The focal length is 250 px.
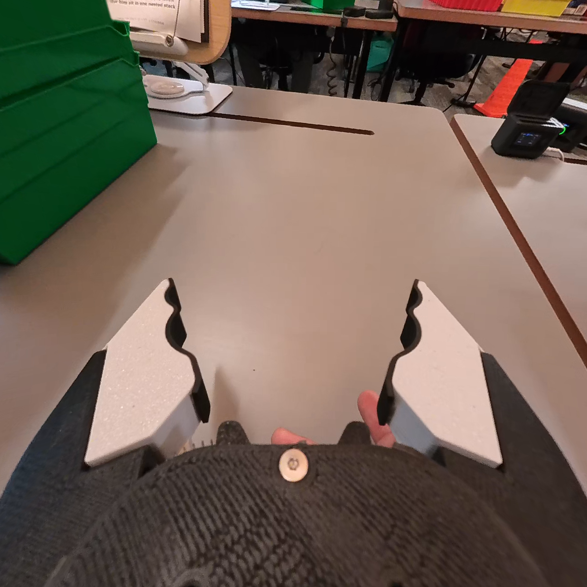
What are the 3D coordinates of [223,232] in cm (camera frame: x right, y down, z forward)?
(-7.8, -6.9, 27.7)

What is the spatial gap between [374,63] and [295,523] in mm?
4103

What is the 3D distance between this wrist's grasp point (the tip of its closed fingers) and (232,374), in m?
0.095

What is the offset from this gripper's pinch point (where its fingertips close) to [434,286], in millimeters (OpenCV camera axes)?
(141, 8, 93)

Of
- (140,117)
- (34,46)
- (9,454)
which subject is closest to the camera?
(9,454)

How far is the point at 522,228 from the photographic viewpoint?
1.025 ft

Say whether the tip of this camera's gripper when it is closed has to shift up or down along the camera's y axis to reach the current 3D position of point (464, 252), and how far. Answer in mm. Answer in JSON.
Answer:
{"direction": "up", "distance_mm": 32}

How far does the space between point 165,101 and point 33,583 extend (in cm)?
63.7

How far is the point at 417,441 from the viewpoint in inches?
2.47

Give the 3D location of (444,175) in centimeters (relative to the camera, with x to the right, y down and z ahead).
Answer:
(22.9, -17.8, 37.3)

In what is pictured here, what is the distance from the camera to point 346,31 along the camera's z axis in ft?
3.978

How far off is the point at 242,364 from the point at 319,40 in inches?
69.94

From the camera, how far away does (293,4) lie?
4.325 feet

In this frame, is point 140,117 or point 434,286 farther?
point 140,117

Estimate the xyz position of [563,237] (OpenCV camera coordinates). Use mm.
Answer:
(336, -70, 307)

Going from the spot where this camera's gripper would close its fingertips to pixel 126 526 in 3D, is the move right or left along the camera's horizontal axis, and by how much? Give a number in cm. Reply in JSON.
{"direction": "left", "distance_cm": 2.8}

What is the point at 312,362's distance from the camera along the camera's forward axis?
0.195m

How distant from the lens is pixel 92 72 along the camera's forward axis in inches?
10.15

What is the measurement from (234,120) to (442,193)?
0.376m

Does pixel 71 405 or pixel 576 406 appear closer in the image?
pixel 71 405

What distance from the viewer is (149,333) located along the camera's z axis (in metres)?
0.087

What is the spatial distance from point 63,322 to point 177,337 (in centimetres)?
17.7

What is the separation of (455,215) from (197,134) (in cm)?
41.5

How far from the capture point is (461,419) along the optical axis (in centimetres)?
6.2

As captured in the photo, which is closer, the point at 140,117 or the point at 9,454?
the point at 9,454

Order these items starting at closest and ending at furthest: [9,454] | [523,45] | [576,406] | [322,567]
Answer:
[322,567] < [9,454] < [576,406] < [523,45]

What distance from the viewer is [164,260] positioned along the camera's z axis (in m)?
0.248
